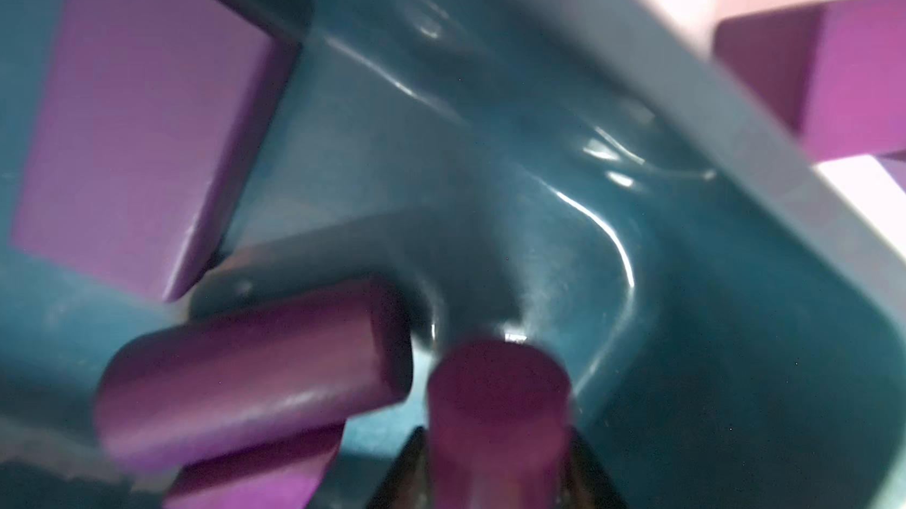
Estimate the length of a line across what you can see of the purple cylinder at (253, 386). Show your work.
Actual span ≈ 2.8 cm
Edge pixels: (234, 313), (269, 441)
Span in the image = √((269 − 234)² + (441 − 313)²) = 133 px
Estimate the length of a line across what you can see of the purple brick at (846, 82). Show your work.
Actual span ≈ 3.0 cm
Edge pixels: (833, 0), (858, 154)
Span in the image = √((858 − 833)² + (154 − 0)²) = 156 px
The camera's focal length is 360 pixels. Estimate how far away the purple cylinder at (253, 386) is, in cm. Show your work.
Distance from the camera = focal length × actual span ÷ span in the image = 360 × 2.8 ÷ 133 = 7.6 cm
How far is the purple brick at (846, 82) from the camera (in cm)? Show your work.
Distance from the camera = focal length × actual span ÷ span in the image = 360 × 3.0 ÷ 156 = 6.9 cm
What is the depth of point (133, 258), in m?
0.075
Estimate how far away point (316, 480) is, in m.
0.087
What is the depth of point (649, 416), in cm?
10.5
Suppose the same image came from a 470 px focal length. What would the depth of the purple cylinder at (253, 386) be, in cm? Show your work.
Distance from the camera = focal length × actual span ÷ span in the image = 470 × 2.8 ÷ 133 = 9.9 cm
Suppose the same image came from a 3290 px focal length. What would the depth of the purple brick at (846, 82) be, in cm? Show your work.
Distance from the camera = focal length × actual span ÷ span in the image = 3290 × 3.0 ÷ 156 = 63.3 cm
